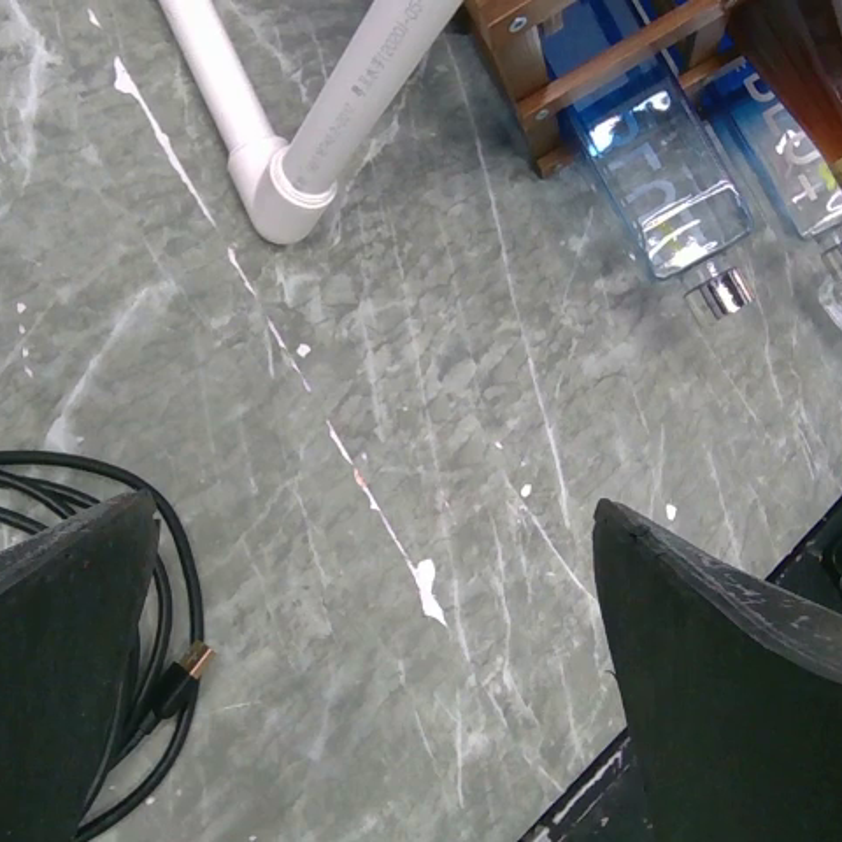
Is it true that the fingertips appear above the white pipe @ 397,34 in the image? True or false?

False

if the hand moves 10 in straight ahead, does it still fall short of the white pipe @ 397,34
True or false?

False

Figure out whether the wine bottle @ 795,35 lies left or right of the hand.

Right

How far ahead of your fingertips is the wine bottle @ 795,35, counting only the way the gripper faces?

338 mm

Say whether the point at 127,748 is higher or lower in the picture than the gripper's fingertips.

Lower

